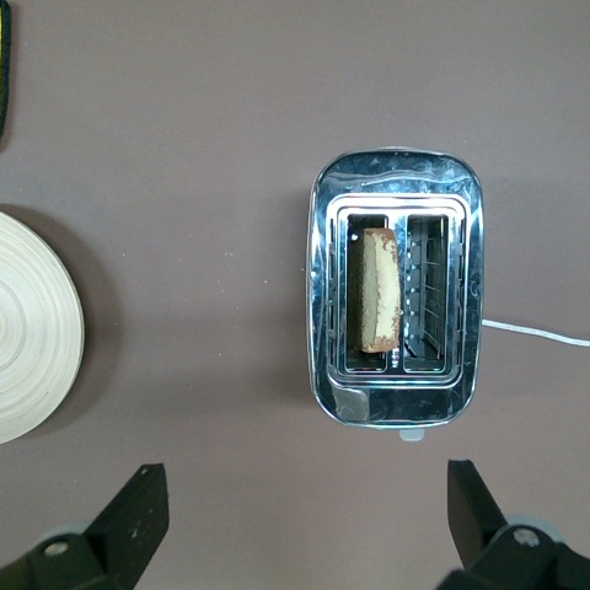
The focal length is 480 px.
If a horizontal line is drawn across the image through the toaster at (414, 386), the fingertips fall below it.
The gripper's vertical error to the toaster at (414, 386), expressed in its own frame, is 49 mm down.
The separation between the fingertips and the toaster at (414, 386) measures 270 mm.
